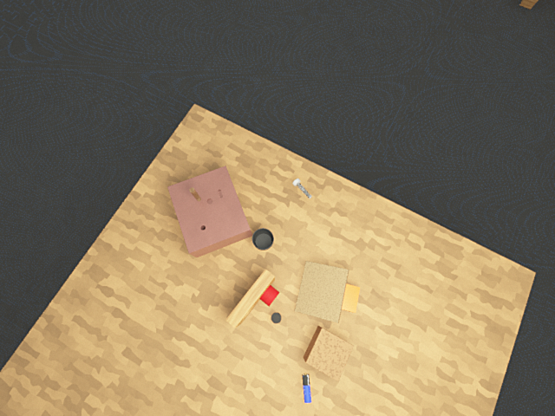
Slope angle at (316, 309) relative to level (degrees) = 21
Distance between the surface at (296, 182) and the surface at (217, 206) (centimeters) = 19.5
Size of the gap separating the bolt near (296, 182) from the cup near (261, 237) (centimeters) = 12.3
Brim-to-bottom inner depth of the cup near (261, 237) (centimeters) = 3.4
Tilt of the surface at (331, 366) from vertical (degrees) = 90
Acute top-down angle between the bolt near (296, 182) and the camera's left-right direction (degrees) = 50
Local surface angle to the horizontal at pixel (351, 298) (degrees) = 0
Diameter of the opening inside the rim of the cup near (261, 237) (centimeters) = 4.5
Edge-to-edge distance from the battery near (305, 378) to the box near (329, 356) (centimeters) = 2.1
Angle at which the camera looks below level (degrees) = 74
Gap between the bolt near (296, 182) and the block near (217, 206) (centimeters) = 13.3
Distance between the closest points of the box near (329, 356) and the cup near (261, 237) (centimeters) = 19.1
